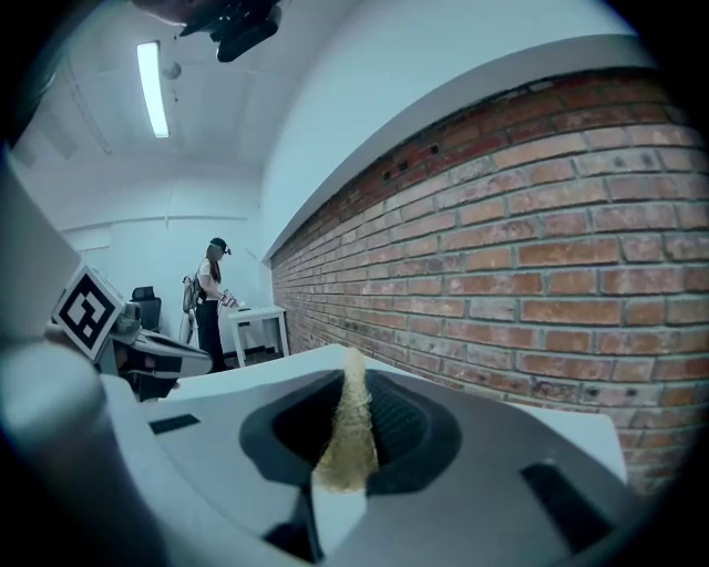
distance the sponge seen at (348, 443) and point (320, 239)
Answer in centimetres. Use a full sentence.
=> Point (320, 239) lies at a distance from the sponge seen at (348, 443) of about 99 cm.
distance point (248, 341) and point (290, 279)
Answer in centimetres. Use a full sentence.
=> Point (290, 279) lies at a distance from point (248, 341) of about 149 cm.
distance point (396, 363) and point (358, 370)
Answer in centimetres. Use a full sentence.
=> Point (358, 370) lies at a distance from point (396, 363) of about 52 cm.
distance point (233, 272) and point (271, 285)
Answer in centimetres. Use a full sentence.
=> Point (271, 285) lies at a distance from point (233, 272) of about 59 cm.
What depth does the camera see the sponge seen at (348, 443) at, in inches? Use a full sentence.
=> Looking through the camera, the sponge seen at (348, 443) is about 3 in away.
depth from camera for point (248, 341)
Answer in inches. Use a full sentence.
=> The camera is separated from point (248, 341) by 86 in.
